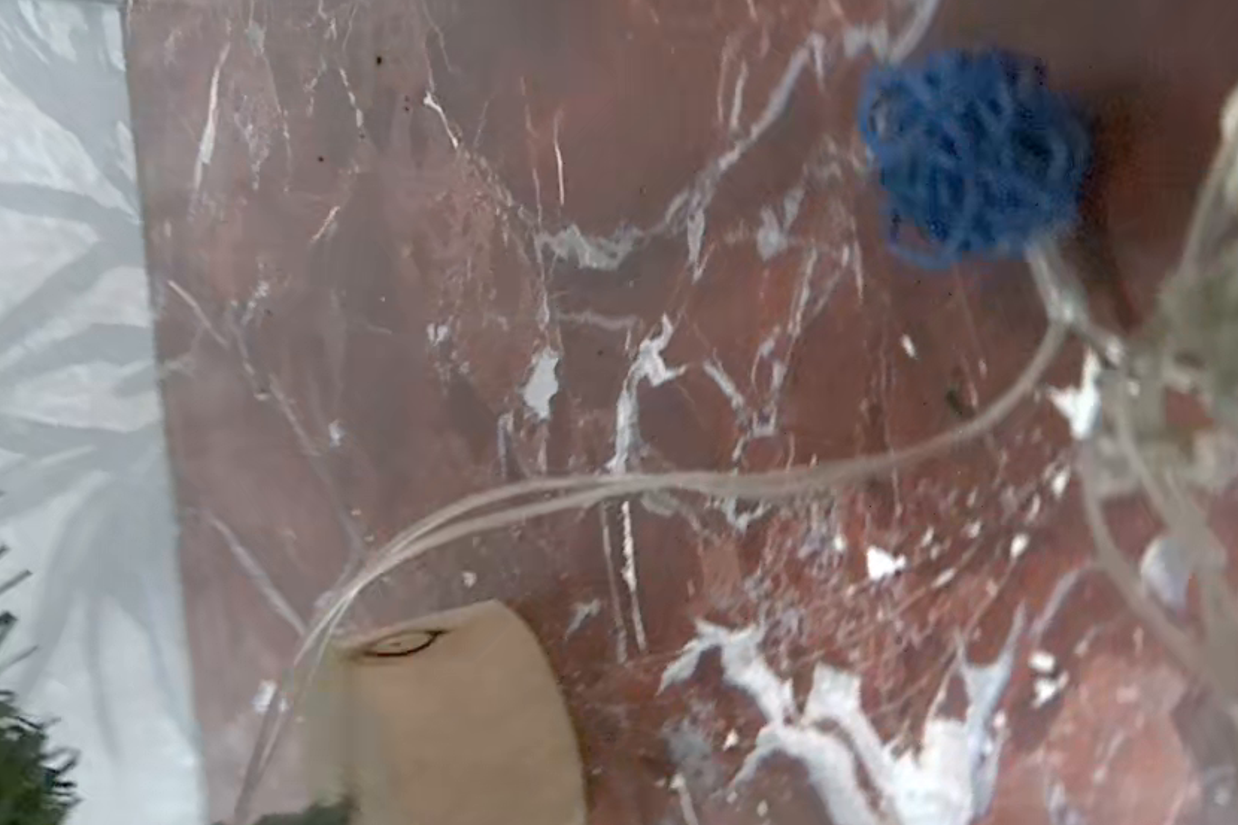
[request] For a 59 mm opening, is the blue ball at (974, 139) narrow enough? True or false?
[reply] true
